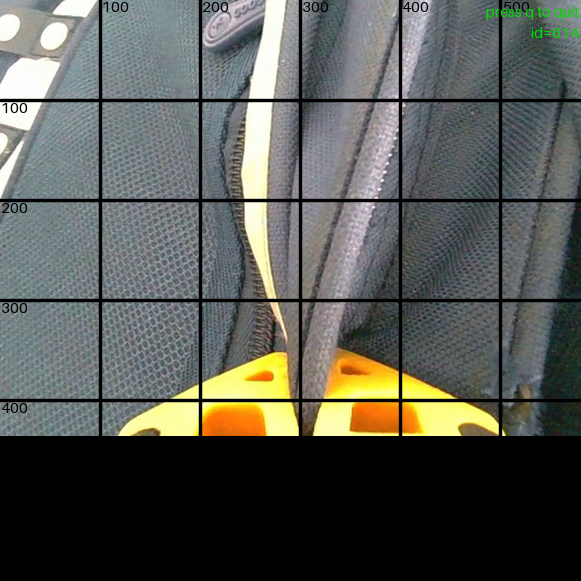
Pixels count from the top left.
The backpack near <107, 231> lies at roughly 5.1 inches from the camera.
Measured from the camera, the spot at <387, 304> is 3.7 inches away.
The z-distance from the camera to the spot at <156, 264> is 4.8 inches.
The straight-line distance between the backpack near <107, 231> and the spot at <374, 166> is 3.4 inches.
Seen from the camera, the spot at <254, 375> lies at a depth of 3.2 inches.
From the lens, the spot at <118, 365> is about 4.6 inches away.
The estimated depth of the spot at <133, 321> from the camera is 4.7 inches.
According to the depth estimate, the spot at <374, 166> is 2.8 inches from the camera.
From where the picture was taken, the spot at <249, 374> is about 3.2 inches away.
